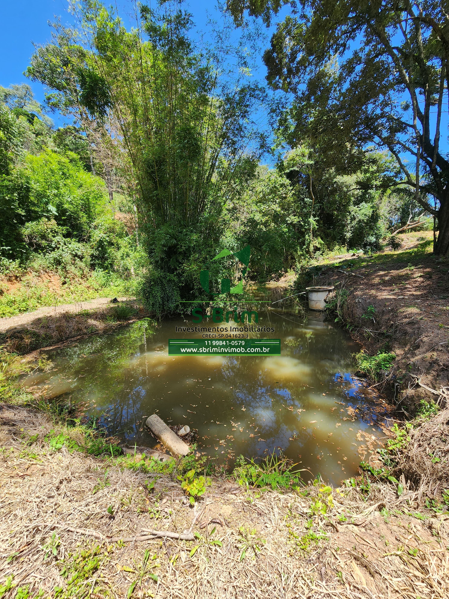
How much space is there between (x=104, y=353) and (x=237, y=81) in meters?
6.43

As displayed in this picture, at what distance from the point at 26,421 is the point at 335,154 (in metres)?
8.43

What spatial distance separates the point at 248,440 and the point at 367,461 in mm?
1095

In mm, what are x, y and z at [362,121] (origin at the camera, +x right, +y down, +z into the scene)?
(3454, -4444, 5445)

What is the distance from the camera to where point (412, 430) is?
6.08 ft

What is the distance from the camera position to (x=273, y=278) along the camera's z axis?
381 inches

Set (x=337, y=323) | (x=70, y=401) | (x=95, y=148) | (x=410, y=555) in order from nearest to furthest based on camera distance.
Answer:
(x=410, y=555) < (x=70, y=401) < (x=337, y=323) < (x=95, y=148)

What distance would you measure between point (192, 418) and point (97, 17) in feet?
22.2

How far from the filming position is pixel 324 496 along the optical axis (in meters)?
1.50

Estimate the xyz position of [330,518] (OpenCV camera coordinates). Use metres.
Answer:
(0.61, 1.25, 1.25)

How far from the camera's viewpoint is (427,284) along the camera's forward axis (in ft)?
15.0

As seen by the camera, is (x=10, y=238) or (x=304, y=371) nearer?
(x=304, y=371)

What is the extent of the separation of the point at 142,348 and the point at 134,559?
349cm

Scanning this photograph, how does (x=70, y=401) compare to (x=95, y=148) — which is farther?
(x=95, y=148)

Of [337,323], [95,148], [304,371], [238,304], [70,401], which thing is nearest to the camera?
[70,401]

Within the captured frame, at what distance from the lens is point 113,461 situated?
1.68m

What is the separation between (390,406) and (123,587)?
2.97 meters

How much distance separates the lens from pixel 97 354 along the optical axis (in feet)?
13.0

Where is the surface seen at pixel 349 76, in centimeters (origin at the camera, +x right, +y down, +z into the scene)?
(284, -508, 498)

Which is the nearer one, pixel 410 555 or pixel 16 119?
pixel 410 555

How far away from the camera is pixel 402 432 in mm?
1956

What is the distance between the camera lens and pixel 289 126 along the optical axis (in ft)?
20.6

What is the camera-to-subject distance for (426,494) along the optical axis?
140 cm
